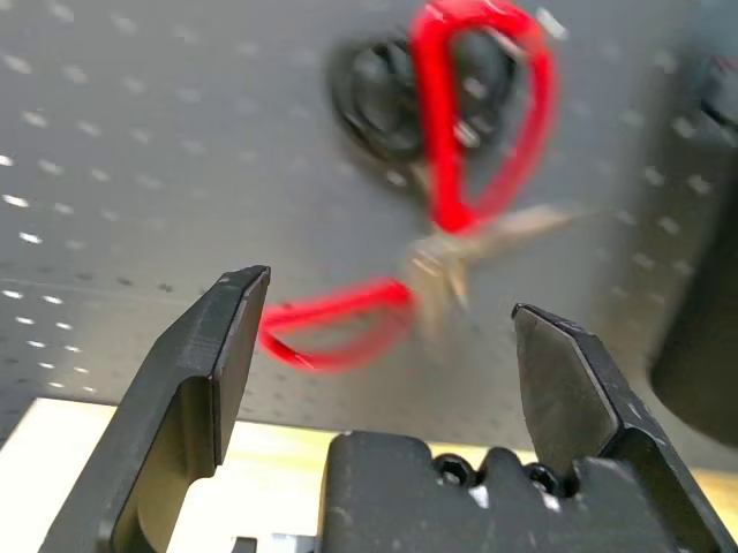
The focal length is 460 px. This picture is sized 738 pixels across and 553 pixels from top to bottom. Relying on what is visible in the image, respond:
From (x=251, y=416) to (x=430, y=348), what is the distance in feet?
0.517

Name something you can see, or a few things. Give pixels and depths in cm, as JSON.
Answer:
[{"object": "scissors", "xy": [462, 218], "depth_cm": 19.8}]

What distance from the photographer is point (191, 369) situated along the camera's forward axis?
7.9 cm

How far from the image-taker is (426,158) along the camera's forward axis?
0.589 ft

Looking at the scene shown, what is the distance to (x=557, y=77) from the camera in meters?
0.181

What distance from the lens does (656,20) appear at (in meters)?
0.168

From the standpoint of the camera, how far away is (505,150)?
202 mm

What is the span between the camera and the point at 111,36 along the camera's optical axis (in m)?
0.180

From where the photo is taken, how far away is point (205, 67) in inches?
7.33

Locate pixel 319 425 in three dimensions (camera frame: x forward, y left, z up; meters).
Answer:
(0.362, 0.037, -0.117)

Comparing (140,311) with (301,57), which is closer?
(301,57)

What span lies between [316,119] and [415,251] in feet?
0.285

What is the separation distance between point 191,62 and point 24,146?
0.316 feet

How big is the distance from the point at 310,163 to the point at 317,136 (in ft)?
0.045

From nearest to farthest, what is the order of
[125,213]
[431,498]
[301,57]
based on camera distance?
[431,498] → [301,57] → [125,213]

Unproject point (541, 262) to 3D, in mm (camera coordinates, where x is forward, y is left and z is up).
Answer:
(246, -95, 9)

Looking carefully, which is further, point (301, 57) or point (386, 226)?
point (386, 226)

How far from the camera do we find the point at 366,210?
229 mm
